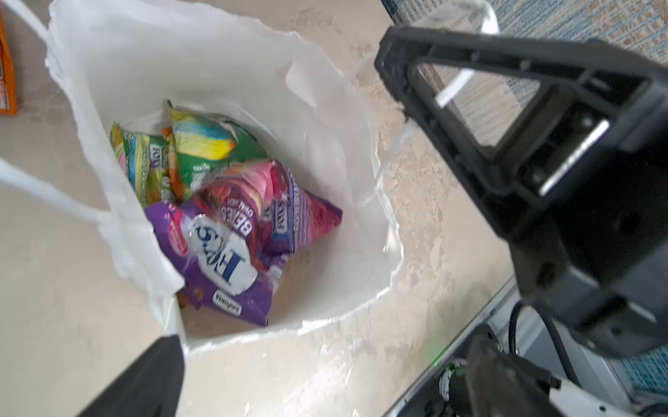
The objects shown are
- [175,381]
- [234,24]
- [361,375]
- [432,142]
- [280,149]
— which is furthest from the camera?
[361,375]

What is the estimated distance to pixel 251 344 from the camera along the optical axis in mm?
426

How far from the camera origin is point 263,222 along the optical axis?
11.61 inches

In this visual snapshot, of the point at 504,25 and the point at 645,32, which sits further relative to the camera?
the point at 504,25

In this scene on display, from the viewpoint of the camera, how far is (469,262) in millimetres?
588

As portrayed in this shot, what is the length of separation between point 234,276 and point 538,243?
0.208 m

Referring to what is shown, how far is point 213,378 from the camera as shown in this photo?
40.3cm

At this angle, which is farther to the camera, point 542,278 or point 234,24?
point 234,24

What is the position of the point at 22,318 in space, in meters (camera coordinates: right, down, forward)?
(-0.306, 0.099, 0.343)

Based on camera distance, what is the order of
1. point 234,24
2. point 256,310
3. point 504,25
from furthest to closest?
point 504,25 → point 256,310 → point 234,24

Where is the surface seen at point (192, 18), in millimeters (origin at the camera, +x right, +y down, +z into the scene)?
(-98, -123, 219)

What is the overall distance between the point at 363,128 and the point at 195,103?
19.5 centimetres

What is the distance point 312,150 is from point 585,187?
0.232 meters

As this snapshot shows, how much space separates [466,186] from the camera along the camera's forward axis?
0.129 meters

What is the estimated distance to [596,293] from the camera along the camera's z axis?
10.0 centimetres

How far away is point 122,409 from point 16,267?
15.46 inches

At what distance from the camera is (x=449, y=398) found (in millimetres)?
486

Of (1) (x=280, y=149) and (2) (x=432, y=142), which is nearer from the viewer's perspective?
(2) (x=432, y=142)

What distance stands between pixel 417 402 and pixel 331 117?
389 millimetres

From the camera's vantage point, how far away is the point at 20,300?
34.4 centimetres

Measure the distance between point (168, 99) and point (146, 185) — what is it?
3.19 inches

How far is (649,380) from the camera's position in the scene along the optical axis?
2.116 ft

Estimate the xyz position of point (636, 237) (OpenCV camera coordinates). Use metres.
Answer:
(0.079, 0.006, 0.095)
